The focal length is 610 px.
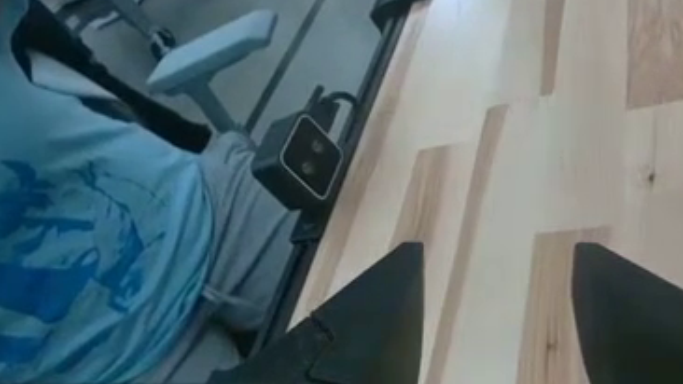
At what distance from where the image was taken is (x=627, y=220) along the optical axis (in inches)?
10.33

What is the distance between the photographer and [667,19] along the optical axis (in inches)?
12.82

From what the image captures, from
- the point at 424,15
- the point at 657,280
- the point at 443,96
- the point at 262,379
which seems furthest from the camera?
the point at 424,15

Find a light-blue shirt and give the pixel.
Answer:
(12,248)

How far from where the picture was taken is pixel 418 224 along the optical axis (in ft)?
1.120

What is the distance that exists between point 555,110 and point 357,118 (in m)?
0.156

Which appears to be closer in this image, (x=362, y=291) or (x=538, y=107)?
(x=362, y=291)

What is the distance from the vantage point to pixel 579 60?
34.7 centimetres

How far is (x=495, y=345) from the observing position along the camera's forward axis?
0.265 meters

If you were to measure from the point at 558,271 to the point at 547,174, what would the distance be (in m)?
0.061

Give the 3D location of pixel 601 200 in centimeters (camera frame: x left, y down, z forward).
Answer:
(-12.6, 0.4, 27.8)

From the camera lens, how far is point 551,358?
0.246 meters

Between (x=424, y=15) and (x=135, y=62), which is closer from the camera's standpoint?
(x=424, y=15)

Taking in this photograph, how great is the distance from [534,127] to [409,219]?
89 mm

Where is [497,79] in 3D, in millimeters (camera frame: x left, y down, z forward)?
(-102, -74, 382)

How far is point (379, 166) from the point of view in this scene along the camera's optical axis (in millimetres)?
396

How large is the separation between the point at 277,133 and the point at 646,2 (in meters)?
0.244

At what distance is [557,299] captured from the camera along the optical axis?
261 millimetres
